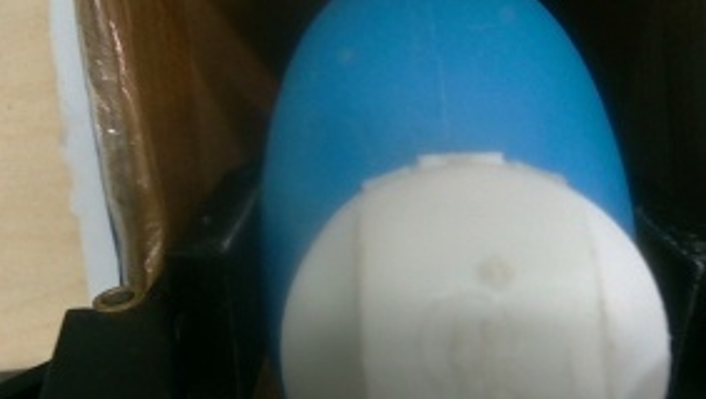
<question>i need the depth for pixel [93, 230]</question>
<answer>That's 0.268 m.</answer>
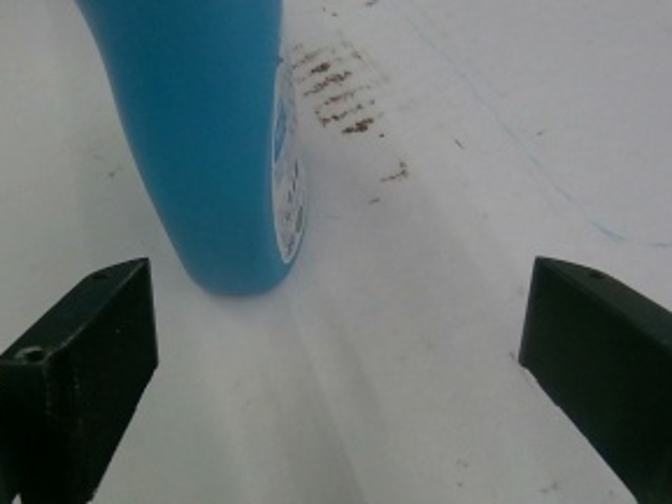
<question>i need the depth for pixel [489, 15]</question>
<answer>That's 0.285 m.</answer>
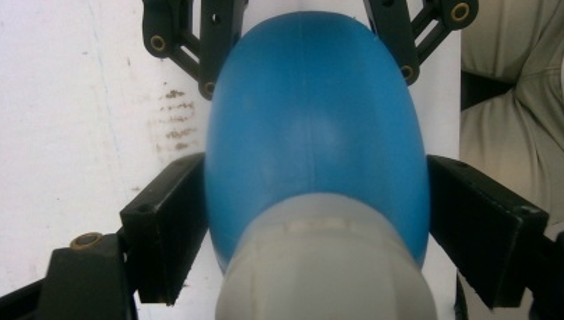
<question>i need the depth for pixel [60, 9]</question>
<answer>That's 0.255 m.</answer>
